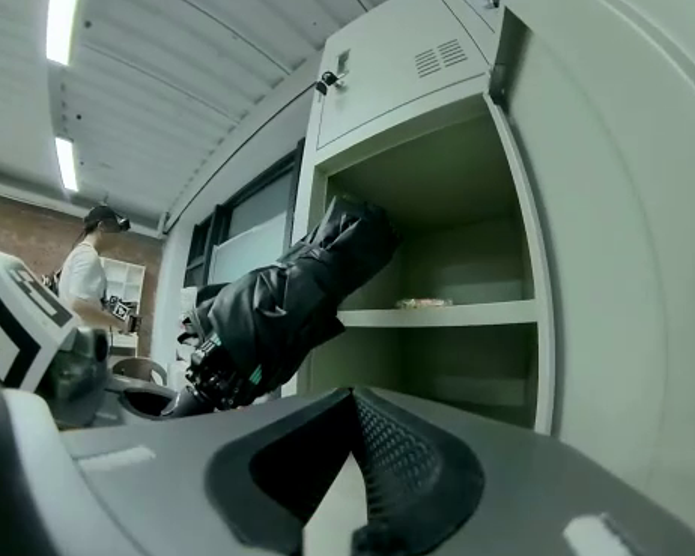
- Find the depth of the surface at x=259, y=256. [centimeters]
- 175.6 centimeters
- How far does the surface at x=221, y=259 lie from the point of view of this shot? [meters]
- 2.290 meters
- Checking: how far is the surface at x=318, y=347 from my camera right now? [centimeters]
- 27.5 centimeters
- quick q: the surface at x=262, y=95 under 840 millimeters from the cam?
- No
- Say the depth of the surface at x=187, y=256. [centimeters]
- 299.6 centimeters
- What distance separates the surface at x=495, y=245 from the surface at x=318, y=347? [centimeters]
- 44.8 centimeters
